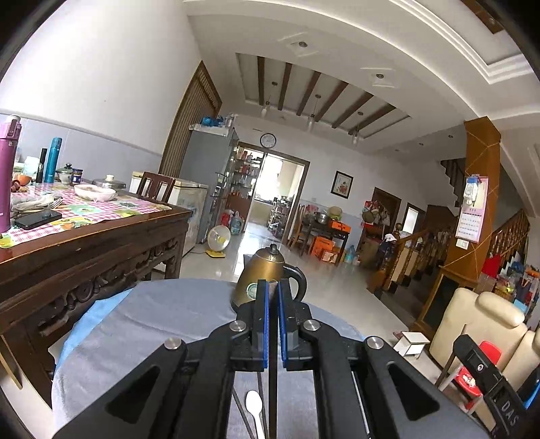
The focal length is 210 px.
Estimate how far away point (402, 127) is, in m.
2.603
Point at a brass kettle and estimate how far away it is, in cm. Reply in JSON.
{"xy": [267, 264], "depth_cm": 59.6}
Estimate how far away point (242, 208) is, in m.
4.782
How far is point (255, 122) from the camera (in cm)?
445.1
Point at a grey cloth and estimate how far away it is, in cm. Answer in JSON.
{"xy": [184, 308], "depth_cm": 53.5}
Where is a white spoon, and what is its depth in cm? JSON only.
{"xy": [253, 404], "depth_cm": 28.2}
